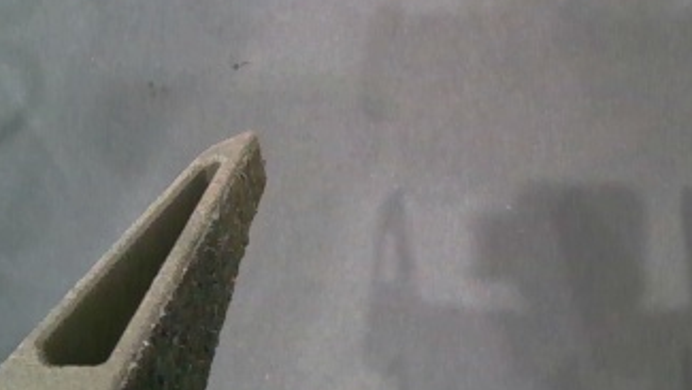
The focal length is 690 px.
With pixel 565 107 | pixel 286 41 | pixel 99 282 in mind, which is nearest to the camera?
pixel 99 282

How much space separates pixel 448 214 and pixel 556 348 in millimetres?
60

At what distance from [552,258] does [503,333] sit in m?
0.031

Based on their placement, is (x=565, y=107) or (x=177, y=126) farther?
(x=177, y=126)

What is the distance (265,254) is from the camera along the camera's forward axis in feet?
0.844

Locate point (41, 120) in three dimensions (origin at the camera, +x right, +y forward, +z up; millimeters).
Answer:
(-111, 279, 28)

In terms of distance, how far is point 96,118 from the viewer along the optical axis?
273mm

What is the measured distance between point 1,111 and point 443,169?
0.554 ft

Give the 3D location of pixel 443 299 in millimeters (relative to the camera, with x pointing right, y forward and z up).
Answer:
(35, 241, -37)

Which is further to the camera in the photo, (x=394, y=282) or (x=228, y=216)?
(x=394, y=282)

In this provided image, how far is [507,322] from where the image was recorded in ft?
0.772

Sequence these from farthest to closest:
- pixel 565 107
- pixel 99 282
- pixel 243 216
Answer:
pixel 565 107 → pixel 243 216 → pixel 99 282

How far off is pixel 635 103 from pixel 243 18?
142 millimetres

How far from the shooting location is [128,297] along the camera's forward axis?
97mm

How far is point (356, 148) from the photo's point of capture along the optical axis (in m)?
0.248

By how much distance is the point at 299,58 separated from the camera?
0.252 m

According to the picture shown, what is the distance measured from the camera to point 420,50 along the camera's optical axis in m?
0.241

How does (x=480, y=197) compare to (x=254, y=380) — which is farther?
(x=254, y=380)

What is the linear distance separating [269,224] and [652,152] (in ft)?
0.450

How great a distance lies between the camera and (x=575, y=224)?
22.9 cm

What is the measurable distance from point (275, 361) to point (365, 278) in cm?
4.5

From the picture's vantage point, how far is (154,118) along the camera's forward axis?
267 millimetres

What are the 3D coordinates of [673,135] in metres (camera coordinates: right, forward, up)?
(0.111, 0.219, 0.020)
